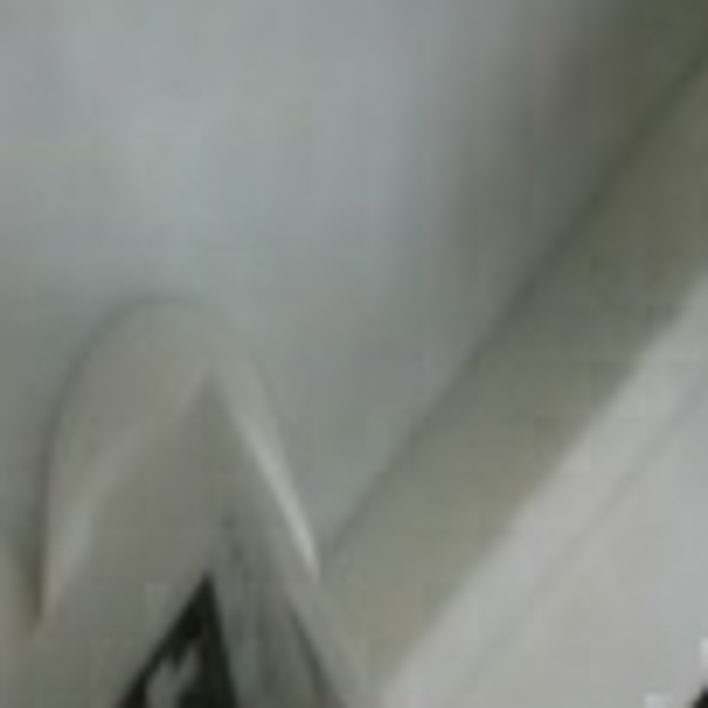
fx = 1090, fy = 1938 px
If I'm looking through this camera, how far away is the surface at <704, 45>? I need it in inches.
6.3
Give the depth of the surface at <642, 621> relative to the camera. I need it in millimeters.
142
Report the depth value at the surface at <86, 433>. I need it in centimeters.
13.6
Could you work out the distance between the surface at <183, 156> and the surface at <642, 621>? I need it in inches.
2.6
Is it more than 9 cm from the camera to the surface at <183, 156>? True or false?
true
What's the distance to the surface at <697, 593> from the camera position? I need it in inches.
5.6
